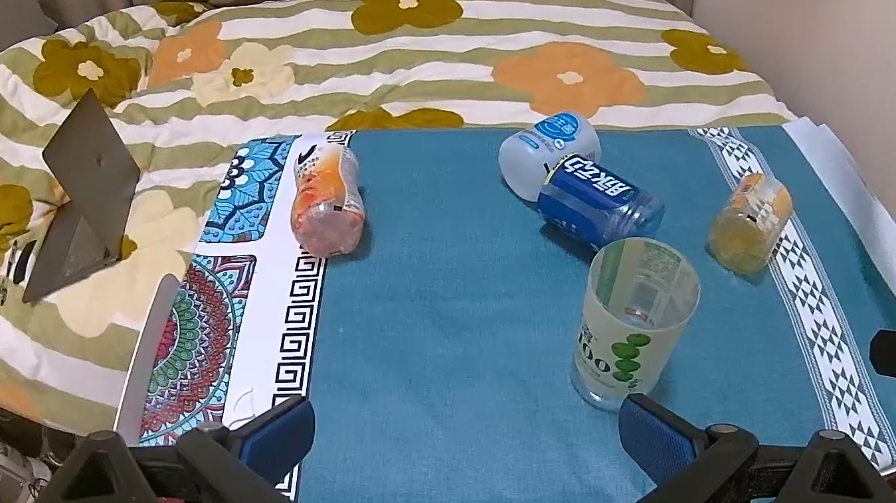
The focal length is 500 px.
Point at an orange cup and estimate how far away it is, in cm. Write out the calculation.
Location: (327, 202)
Endpoints: (293, 199), (362, 199)
Size in pixels = 362 − 293 = 69 px
True size ≈ 5.4 cm
Distance from the camera = focal length × true size ÷ size in pixels = 500 × 5.4 ÷ 69 = 39.1 cm
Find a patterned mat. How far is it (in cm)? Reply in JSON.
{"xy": [210, 331], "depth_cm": 35.6}
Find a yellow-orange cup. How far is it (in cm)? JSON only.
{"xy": [749, 223], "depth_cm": 34.8}
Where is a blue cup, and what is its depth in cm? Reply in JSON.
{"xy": [599, 202], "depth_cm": 35.3}
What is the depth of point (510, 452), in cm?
30.6
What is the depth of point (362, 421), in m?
0.32
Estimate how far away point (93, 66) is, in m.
0.89
